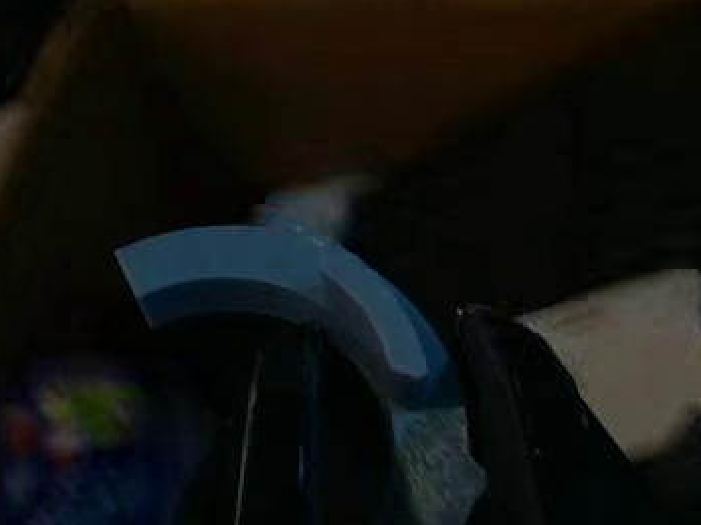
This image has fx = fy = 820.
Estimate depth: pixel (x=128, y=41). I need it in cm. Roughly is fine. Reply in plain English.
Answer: From the lens, pixel (x=128, y=41) is about 41 centimetres away.
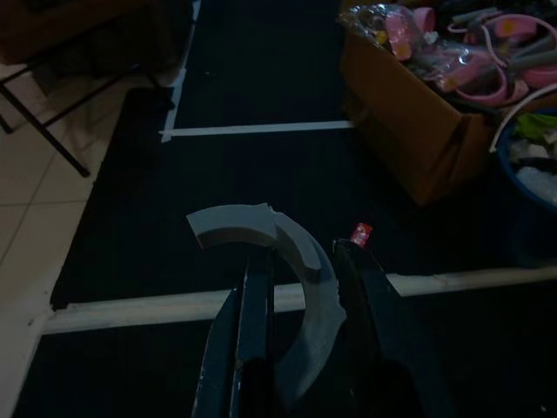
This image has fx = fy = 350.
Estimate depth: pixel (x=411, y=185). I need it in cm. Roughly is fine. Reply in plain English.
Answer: From the lens, pixel (x=411, y=185) is about 100 centimetres away.
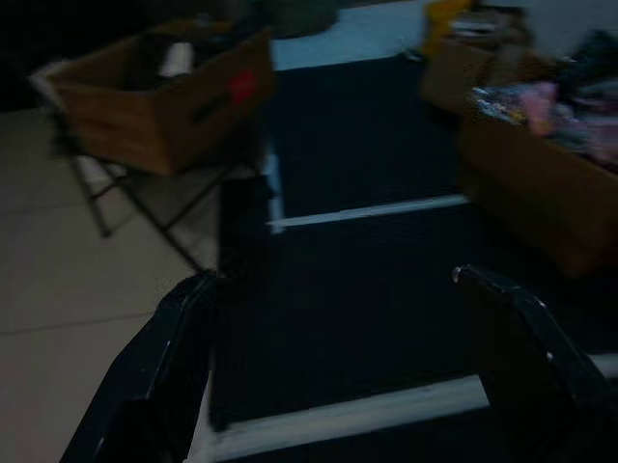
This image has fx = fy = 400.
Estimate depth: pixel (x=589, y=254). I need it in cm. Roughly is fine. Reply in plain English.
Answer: From the lens, pixel (x=589, y=254) is about 99 centimetres away.
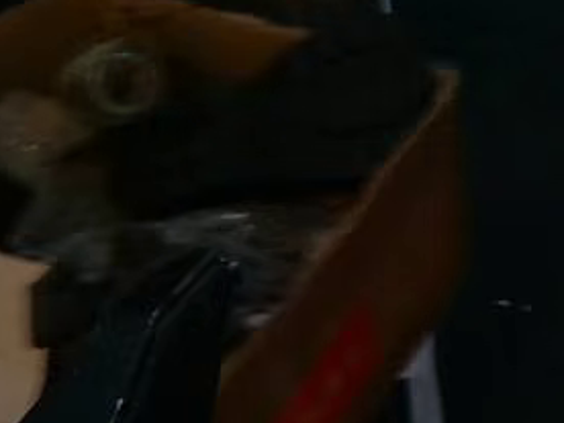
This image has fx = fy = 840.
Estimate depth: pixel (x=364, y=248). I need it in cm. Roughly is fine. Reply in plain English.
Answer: From the lens, pixel (x=364, y=248) is about 43 centimetres away.
